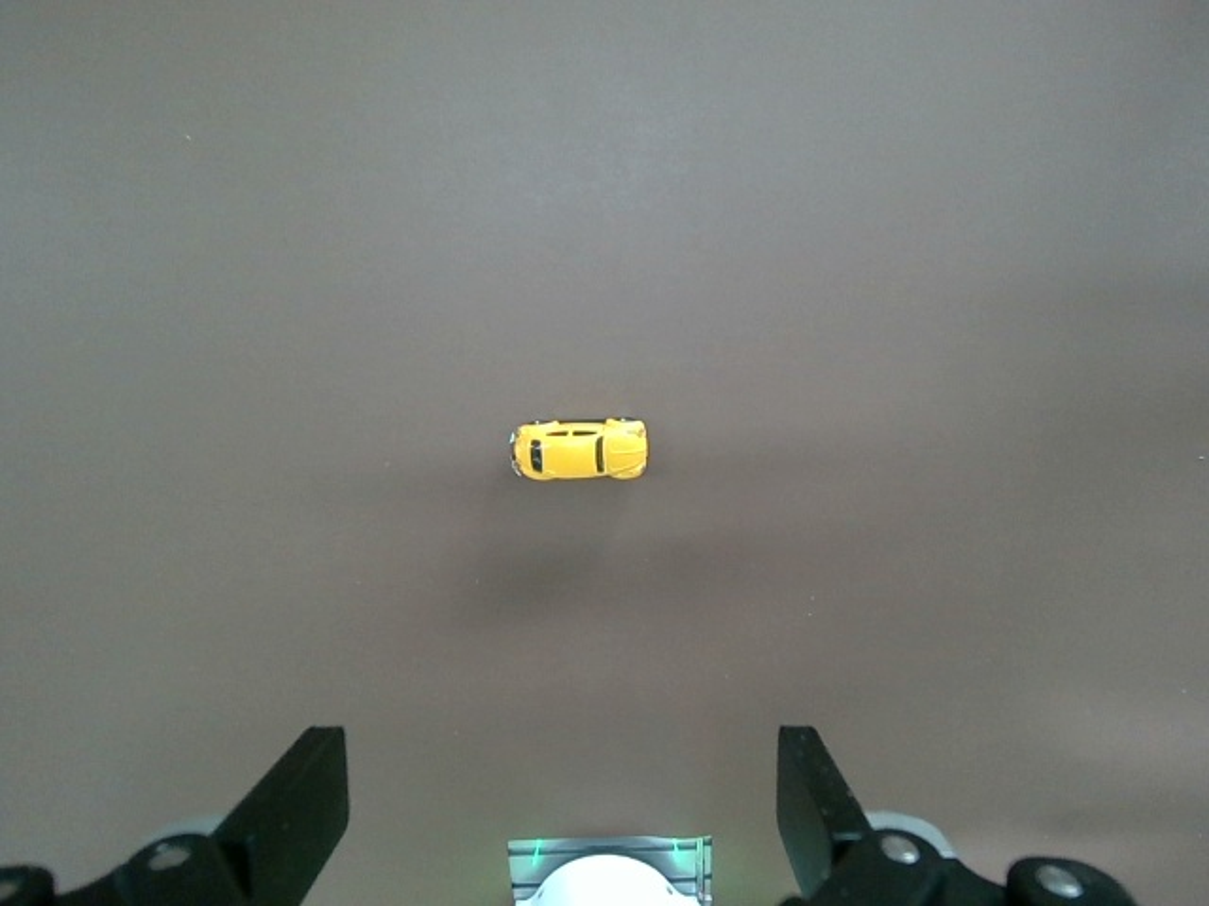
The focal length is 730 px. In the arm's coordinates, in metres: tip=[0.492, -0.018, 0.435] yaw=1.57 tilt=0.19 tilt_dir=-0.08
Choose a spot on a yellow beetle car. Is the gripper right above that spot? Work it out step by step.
Yellow beetle car: pixel (586, 448)
Where the gripper would land: (604, 389)
Error right in the picture ~ -0.014 m
Error up in the picture ~ -0.040 m
Picture right, in the arm's axes = (cos(yaw), sin(yaw)) = (cos(1.57), sin(1.57)) = (0.001, 1.000)
Picture up, in the arm's axes = (-sin(yaw), cos(yaw)) = (-1.000, 0.001)
Move = error right * picture right + error up * picture up = -0.014 * (0.001, 1.000) + (-0.040) * (-1.000, 0.001) = (0.040, -0.014) m
New position = tip + move = (0.492, -0.018) + (0.040, -0.014) = (0.532, -0.032) m
Distance to move = sqrt(0.040**2 + (-0.014)**2) = 0.042 m
Lined up (within 0.02 m)? 0.042 >= 0.02, so no
